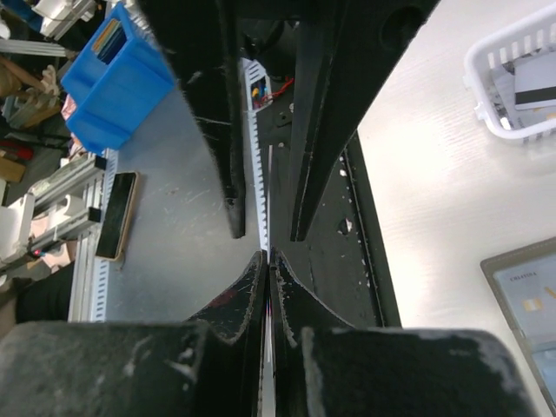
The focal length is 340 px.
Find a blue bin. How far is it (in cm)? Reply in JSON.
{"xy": [116, 86], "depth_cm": 59.5}
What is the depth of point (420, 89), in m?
0.370
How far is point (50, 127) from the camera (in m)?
3.101
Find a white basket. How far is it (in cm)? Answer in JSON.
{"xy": [533, 32], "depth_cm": 29.4}
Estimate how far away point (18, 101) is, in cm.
295.4
